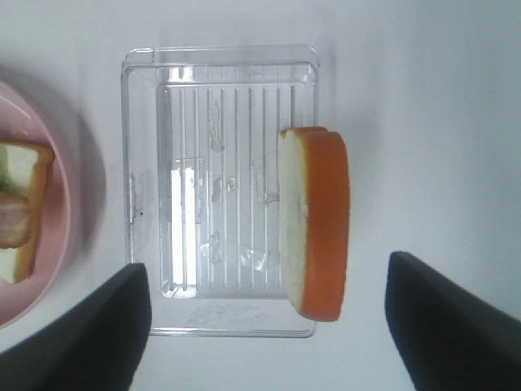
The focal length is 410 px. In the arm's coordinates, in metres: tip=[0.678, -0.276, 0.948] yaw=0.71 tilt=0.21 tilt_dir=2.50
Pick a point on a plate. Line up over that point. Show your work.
Plate: pixel (22, 124)
Going straight down, the gripper lands at: (266, 177)
Gap right in the picture ≈ -0.193 m
Gap up in the picture ≈ 0.039 m
Picture right, in the arm's axes = (cos(yaw), sin(yaw)) = (cos(0.71), sin(0.71)) = (0.758, 0.652)
Picture up, in the arm's axes = (-sin(yaw), cos(yaw)) = (-0.652, 0.758)
Move = gap right · picture right + gap up · picture up = -0.193 · (0.758, 0.652) + 0.039 · (-0.652, 0.758) = (-0.172, -0.096) m
Target = tip + move = (0.678, -0.276) + (-0.172, -0.096) = (0.506, -0.372) m
Distance to move = √((-0.172)² + (-0.096)²) = 0.197 m
Already lined up (within 0.02 m)? 0.197 ≥ 0.02, so no
